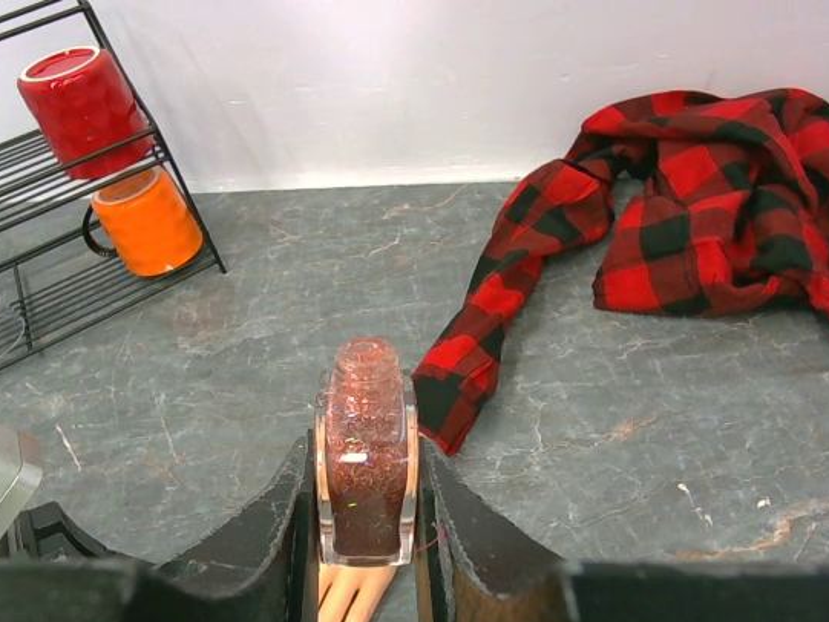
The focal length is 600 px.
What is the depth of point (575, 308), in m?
0.523
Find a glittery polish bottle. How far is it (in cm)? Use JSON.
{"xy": [366, 455], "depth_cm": 11.1}
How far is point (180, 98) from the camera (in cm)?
70.9
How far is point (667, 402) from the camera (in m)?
0.444
